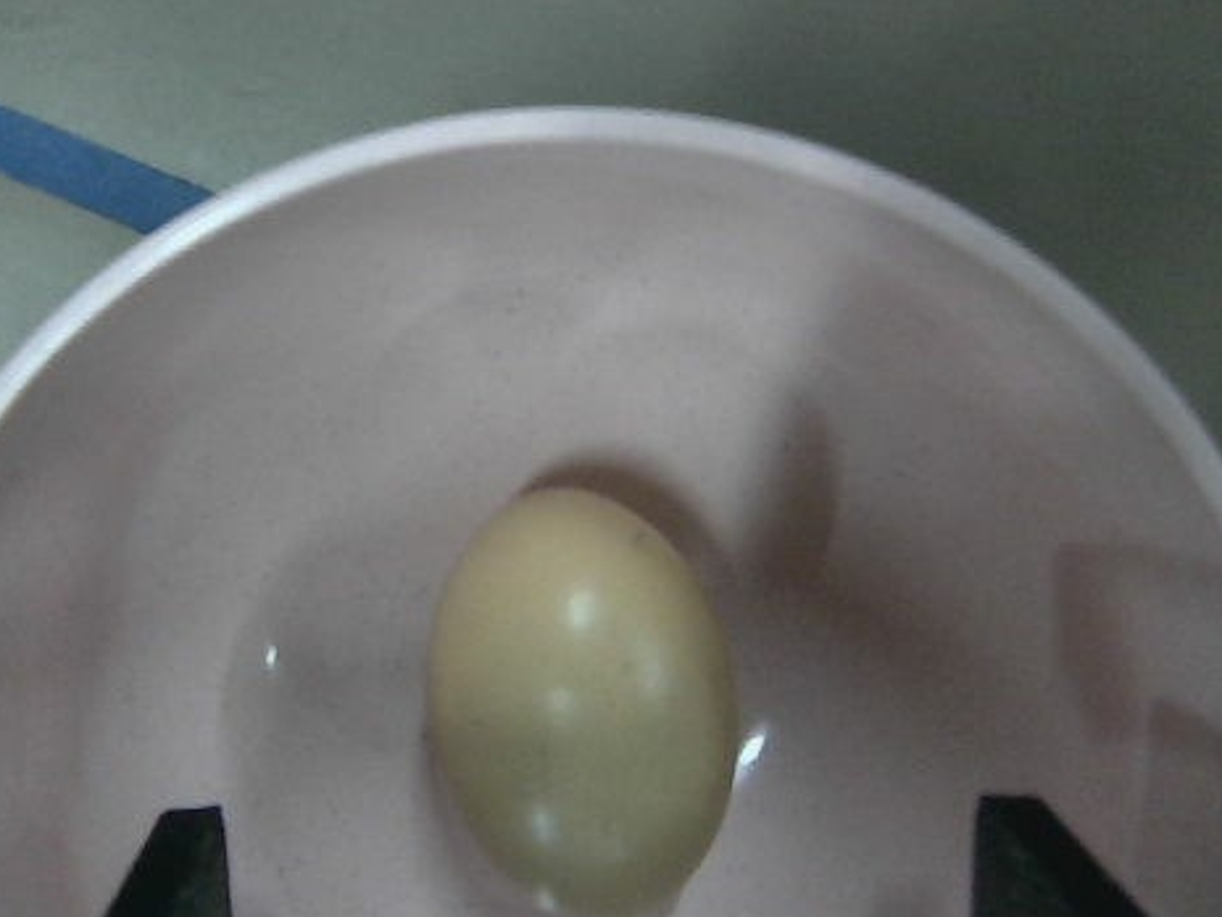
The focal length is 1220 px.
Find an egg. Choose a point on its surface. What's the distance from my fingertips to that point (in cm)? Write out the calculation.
Where the fingertips would meet: pixel (591, 834), depth: about 16.0 cm
Egg: pixel (580, 715), depth: about 15.5 cm
Ahead = object depth - fingertip depth = 15.5 - 16.0 = -0.5 cm
Right of the fingertips: about -0.2 cm
Down from the fingertips: about -1.7 cm
Distance = sqrt(ahead^2 + right^2 + down^2) = sqrt((-0.5)^2 + (-0.2)^2 + (-1.7)^2) = 1.8 cm
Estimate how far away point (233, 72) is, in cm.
18.8
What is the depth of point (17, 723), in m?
0.151
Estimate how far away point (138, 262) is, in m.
0.122
